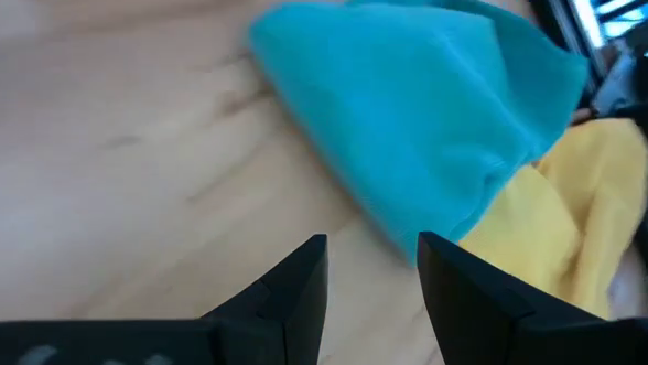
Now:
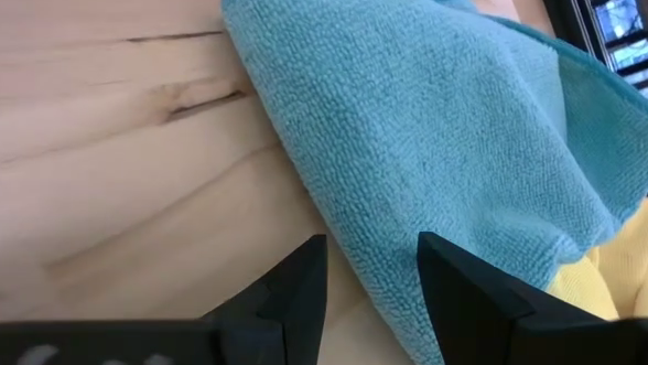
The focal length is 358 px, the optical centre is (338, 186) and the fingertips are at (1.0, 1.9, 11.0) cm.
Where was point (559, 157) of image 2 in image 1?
[488, 103]
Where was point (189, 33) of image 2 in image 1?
[231, 59]
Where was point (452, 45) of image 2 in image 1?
[395, 40]
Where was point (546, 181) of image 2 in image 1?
[481, 121]
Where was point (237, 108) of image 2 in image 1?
[266, 102]
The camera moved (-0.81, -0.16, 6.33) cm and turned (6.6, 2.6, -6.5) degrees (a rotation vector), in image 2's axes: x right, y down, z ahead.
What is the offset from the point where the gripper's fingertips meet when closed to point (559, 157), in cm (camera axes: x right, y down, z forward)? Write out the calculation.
Same point in image 1: (488, 103)
Lens distortion: small
Without the rotation = (488, 103) rotated by (-6.6, -2.6, 6.5) degrees = (473, 162)
Shift in x = 473 - 559 = -86 px
Pixels from centre = 473 - 338 = 135 px
Depth = (focal length * move right - pixels from centre * move ahead) / shift = (358 * (-0.81) - 135 * 6.33) / (-86) = (-289.98 - 854.55) / (-86) = -1144.53 / (-86) = 13.3 cm
Right of the camera = (x - centre x) * depth / focal length = (559 - 338) * 13.3 / 358 = 8.2 cm
Down from the camera = (y - centre y) * depth / focal length = (157 - 186) * 13.3 / 358 = -1.1 cm
Offset = (right, down, depth) - fingertips = (8.2, -1.1, 13.3) - (1.0, 1.9, 11.0) = (7.2, -3.0, 2.3) cm
If I closed now, would that point be between the fingertips? no
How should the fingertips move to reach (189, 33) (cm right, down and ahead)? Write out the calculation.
Same point in image 1: (231, 59)
Lens distortion: small
Without the rotation = (231, 59) rotated by (-6.6, -2.6, 6.5) degrees = (230, 91)
Shift in y = 91 - 33 = 58 px
Pixels from centre = 91 - 186 = -95 px
Depth = (focal length * move down - pixels from centre * move ahead) / shift = (358 * (-0.16) - (-95) * 6.33) / 58 = (-57.28 - (-601.35)) / 58 = 544.07 / 58 = 9.4 cm
Right of the camera = (x - centre x) * depth / focal length = (189 - 338) * 9.4 / 358 = -3.9 cm
Down from the camera = (y - centre y) * depth / focal length = (33 - 186) * 9.4 / 358 = -4.0 cm
Offset = (right, down, depth) - fingertips = (-3.9, -4.0, 9.4) - (1.0, 1.9, 11.0) = (-4.9, -5.9, -1.6) cm
If I closed now, would that point be between the fingertips? no
